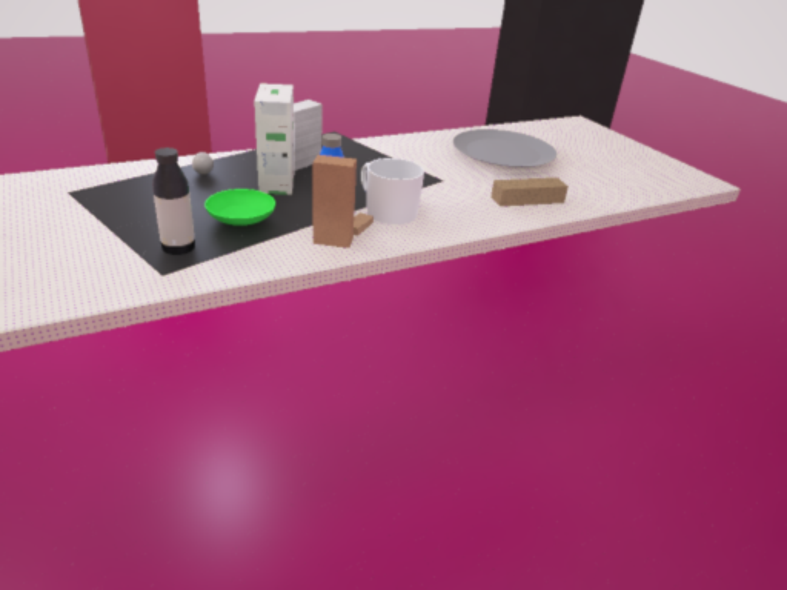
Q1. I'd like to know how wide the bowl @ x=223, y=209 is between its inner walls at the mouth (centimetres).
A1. About 10.8 centimetres

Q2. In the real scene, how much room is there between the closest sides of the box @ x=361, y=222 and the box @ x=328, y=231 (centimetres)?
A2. About 1.4 centimetres

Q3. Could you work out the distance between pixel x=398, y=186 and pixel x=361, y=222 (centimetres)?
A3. About 8.4 centimetres

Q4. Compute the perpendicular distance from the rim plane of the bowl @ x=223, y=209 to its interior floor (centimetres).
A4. About 2.1 centimetres

